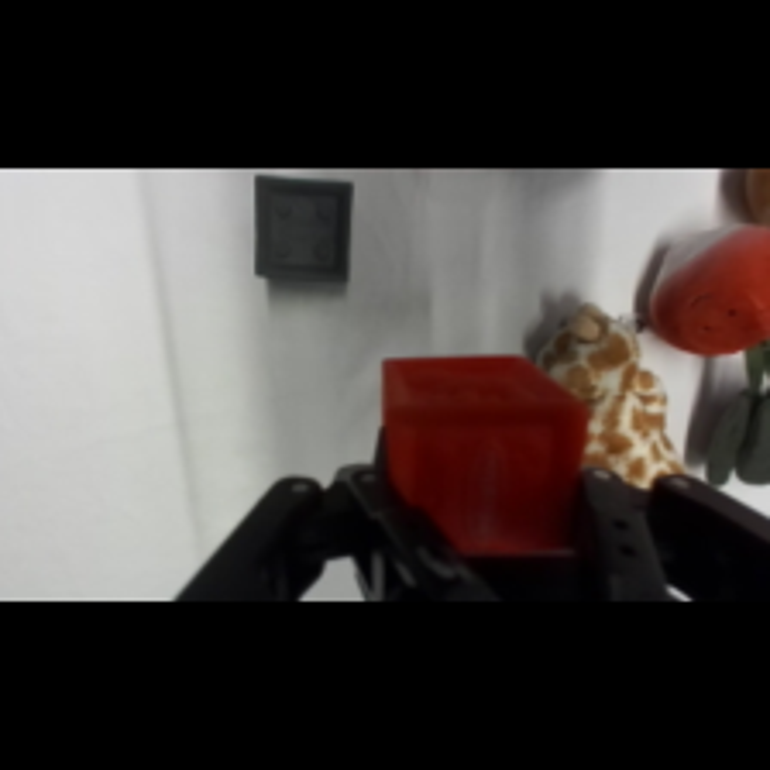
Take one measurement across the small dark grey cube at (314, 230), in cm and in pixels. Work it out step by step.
Real size ≈ 5.4 cm
Edge pixels: (256, 230), (348, 230)
Size in pixels = 348 - 256 = 92 px
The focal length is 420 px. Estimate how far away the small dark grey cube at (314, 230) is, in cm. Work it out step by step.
Distance = focal length * real size / size in pixels = 420 * 5.4 / 92 = 24.7 cm
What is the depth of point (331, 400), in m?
0.318
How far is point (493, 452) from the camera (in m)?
0.112
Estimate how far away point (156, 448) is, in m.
0.319
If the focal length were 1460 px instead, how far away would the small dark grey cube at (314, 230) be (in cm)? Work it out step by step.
Distance = focal length * real size / size in pixels = 1460 * 5.4 / 92 = 85.7 cm
